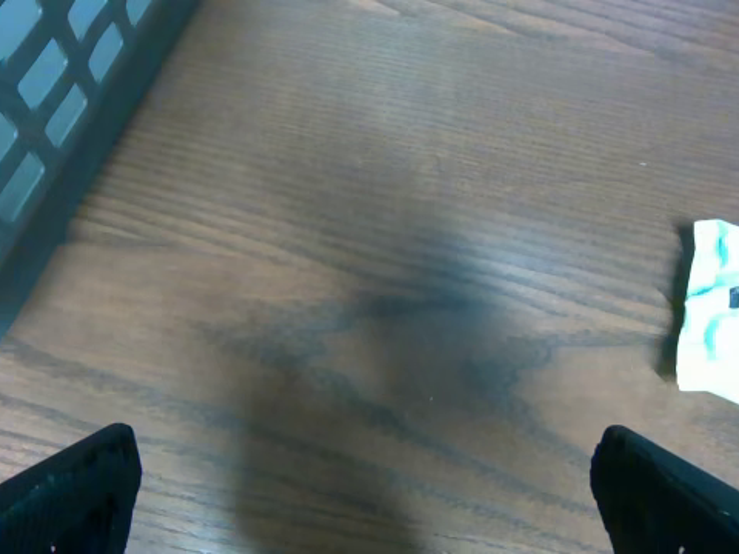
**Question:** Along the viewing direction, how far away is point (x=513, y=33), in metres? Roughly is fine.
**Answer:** Its depth is about 0.31 metres.

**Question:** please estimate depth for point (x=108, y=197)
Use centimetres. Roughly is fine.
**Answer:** Its depth is about 25 centimetres.

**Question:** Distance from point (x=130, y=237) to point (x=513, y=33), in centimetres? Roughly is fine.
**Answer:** My estimate is 25 centimetres.

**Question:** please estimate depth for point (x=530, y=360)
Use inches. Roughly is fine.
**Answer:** 9 inches.

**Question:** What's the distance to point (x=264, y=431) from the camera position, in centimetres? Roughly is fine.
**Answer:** 21 centimetres from the camera.

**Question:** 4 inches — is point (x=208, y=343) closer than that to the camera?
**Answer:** no

